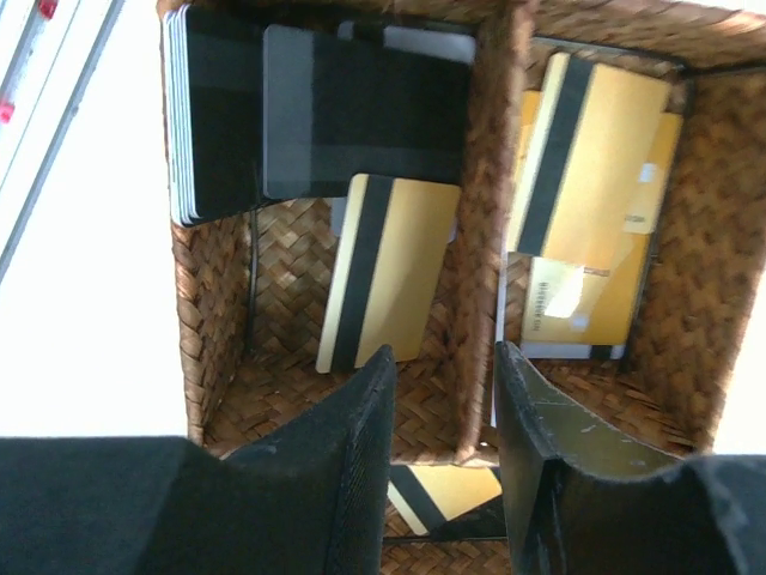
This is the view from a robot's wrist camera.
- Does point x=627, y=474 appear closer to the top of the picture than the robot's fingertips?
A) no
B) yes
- A
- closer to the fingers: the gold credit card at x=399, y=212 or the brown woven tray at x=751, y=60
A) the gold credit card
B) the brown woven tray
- A
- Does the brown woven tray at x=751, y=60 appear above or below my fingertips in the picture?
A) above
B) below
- A
